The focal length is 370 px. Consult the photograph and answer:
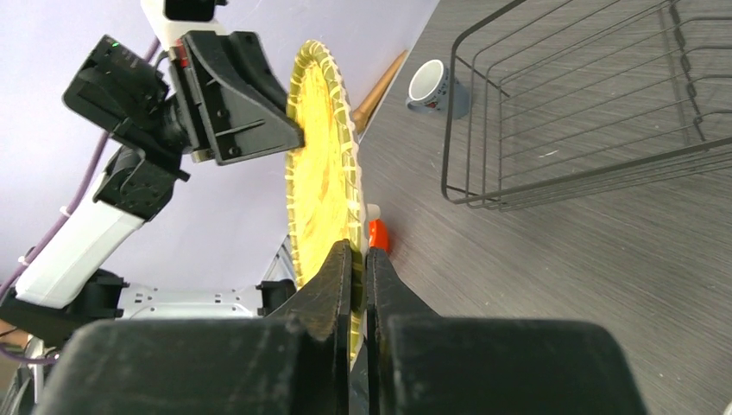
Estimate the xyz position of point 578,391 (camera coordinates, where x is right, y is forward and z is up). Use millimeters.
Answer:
(17, 30, -15)

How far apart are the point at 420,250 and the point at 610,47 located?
1.187 ft

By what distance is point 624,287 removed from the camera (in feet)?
1.181

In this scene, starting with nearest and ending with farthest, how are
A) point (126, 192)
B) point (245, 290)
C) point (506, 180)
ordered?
point (126, 192)
point (506, 180)
point (245, 290)

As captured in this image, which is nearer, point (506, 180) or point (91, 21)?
point (506, 180)

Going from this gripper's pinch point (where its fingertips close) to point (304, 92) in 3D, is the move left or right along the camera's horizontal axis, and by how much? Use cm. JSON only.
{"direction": "left", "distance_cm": 3.6}

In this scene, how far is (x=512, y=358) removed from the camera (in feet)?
0.104

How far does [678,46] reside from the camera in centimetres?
39.2

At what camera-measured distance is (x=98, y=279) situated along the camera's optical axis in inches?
19.56

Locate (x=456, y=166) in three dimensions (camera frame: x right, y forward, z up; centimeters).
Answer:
(13.7, 58.4, 6.6)

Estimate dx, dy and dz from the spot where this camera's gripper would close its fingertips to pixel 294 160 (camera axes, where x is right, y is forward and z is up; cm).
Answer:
(-5.0, 11.9, 5.2)

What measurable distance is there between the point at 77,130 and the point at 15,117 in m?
0.081

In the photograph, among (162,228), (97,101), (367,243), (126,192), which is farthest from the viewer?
(162,228)

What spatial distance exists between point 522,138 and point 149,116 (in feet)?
1.454

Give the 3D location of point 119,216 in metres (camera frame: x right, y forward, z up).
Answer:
(-0.262, 0.390, -0.008)

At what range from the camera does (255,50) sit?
0.303 m

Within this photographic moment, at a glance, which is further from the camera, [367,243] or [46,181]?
[46,181]

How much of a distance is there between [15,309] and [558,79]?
2.331 ft

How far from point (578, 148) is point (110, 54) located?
487 mm

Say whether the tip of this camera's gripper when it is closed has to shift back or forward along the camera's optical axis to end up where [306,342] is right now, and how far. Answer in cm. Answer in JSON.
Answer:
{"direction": "back", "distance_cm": 11.0}

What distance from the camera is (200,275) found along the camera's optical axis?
88.0 centimetres

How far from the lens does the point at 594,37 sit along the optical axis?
472 millimetres

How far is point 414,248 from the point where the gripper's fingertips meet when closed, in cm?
45.2

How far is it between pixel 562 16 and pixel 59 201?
35.76 inches

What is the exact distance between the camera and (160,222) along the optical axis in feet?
2.564

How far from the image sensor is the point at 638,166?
1.263 ft

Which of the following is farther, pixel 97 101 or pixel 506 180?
pixel 506 180
